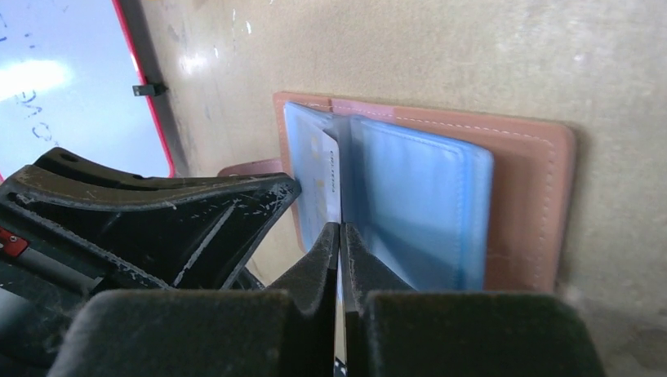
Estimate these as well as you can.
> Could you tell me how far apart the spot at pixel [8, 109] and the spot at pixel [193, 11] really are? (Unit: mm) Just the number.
409
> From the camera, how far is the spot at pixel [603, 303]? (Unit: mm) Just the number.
87
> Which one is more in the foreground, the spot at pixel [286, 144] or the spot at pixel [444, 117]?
spot at pixel [444, 117]
